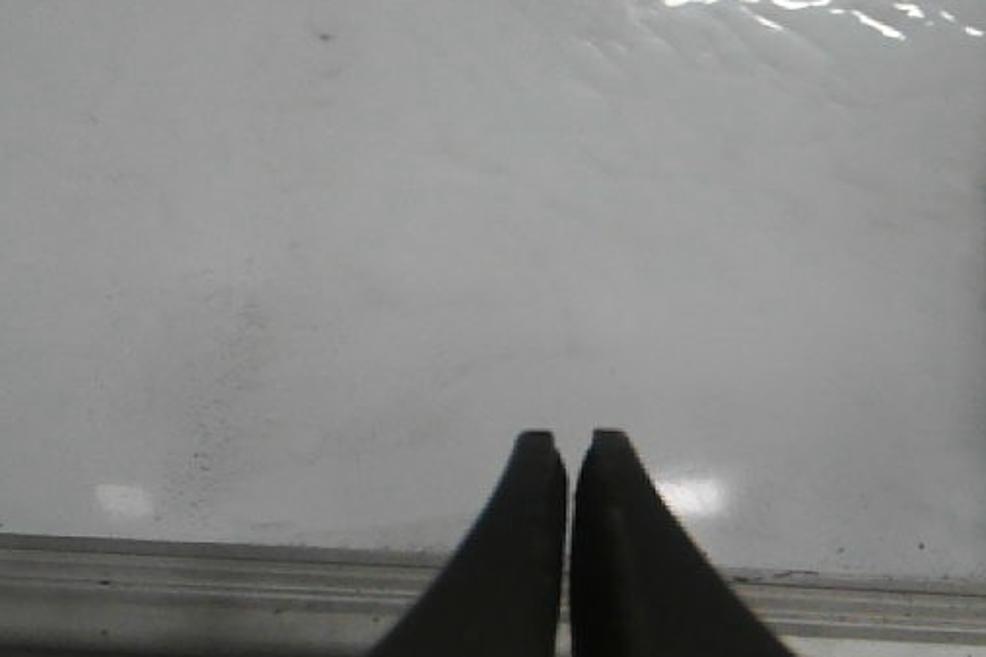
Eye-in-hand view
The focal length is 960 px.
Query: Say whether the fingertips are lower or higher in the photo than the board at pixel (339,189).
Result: lower
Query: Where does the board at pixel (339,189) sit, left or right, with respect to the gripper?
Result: left
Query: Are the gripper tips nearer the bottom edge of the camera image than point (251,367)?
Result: yes
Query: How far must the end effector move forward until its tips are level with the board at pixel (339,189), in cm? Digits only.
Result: 9.9
